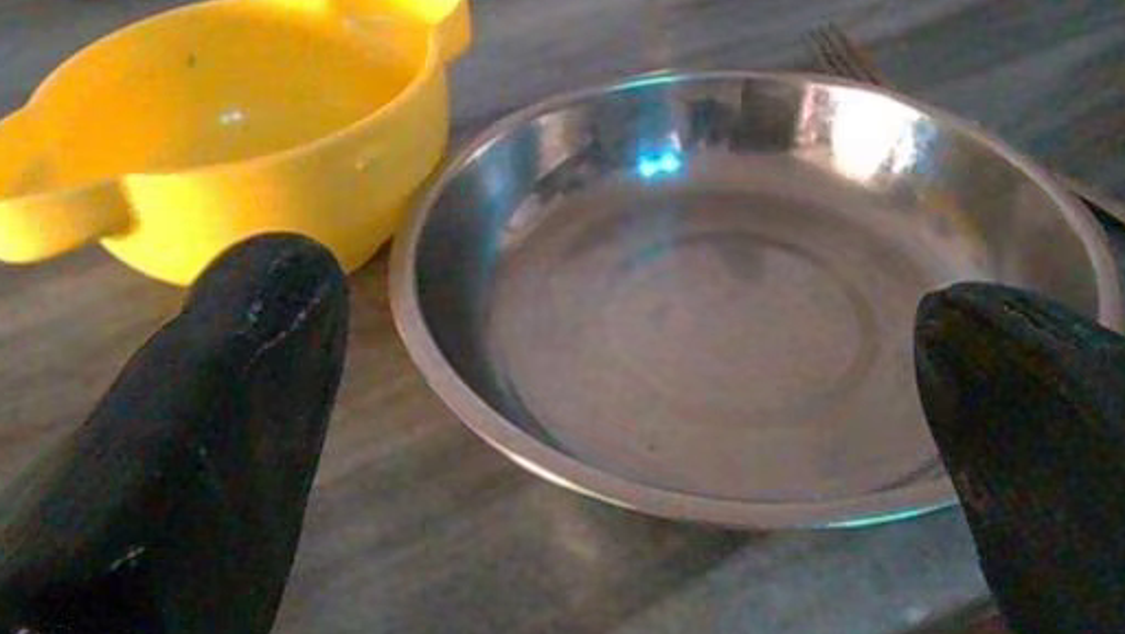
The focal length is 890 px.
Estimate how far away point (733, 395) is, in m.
0.20
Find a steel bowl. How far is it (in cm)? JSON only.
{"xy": [661, 281], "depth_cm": 23.6}
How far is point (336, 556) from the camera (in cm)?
17.7
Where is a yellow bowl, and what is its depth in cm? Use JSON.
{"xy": [222, 121], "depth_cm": 27.1}
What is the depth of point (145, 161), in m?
0.26
